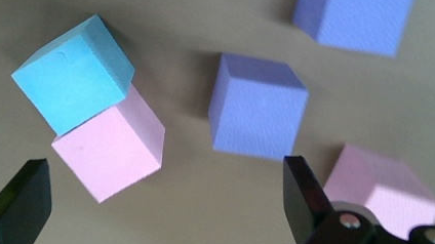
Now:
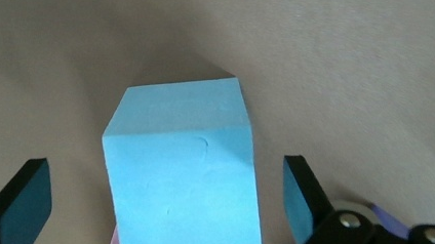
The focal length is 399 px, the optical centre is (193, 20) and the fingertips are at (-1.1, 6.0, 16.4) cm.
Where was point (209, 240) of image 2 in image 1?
[95, 105]
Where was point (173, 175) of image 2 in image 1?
[57, 78]
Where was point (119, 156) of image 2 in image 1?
[24, 81]
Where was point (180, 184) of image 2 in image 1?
[63, 81]
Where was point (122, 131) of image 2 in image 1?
[21, 68]
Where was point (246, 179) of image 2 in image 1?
[96, 63]
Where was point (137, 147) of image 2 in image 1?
[30, 71]
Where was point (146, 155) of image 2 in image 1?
[37, 74]
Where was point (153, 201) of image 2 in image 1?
[55, 96]
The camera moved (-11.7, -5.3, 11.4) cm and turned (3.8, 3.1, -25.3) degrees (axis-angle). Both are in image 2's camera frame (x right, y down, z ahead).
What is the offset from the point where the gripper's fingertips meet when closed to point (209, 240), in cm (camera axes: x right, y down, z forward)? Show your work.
Same point in image 1: (95, 105)
Lens distortion: small
Corrected for the turn = (95, 105) rotated by (-3.8, -3.1, 25.3) degrees = (37, 77)
Disparity in x = 37 - 209 = -172 px
Pixels from centre = 37 - 193 = -156 px
Depth = (focal length × move right - pixels from centre × move ahead) / disparity = (399 × (-11.7) - (-156) × 11.4) / (-172) = (-4668.3 - (-1778.4)) / (-172) = -2889.9 / (-172) = 16.8 cm
Right of the camera = (x - centre x) × depth / focal length = (209 - 193) × 16.8 / 399 = 0.7 cm
Down from the camera = (y - centre y) × depth / focal length = (240 - 20) × 16.8 / 399 = 9.3 cm
From the fingertips = (right, down, depth) - fingertips = (0.7, 9.3, 16.8) - (-1.1, 6.0, 16.4) = (1.8, 3.3, 0.4) cm
Would the fingertips close on that exact spot? no
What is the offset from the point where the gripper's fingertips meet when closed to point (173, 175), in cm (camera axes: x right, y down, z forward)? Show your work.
Same point in image 1: (57, 78)
Lens distortion: small
Corrected for the turn = (57, 78) rotated by (-3.8, -3.1, 25.3) degrees = (14, 35)
Disparity in x = 14 - 173 = -159 px
Pixels from centre = 14 - 193 = -179 px
Depth = (focal length × move right - pixels from centre × move ahead) / disparity = (399 × (-11.7) - (-179) × 11.4) / (-159) = (-4668.3 - (-2040.6)) / (-159) = -2627.7 / (-159) = 16.5 cm
Right of the camera = (x - centre x) × depth / focal length = (173 - 193) × 16.5 / 399 = -0.8 cm
Down from the camera = (y - centre y) × depth / focal length = (175 - 20) × 16.5 / 399 = 6.4 cm
From the fingertips = (right, down, depth) - fingertips = (-0.8, 6.4, 16.5) - (-1.1, 6.0, 16.4) = (0.3, 0.4, 0.1) cm
Would the fingertips close on that exact spot? yes
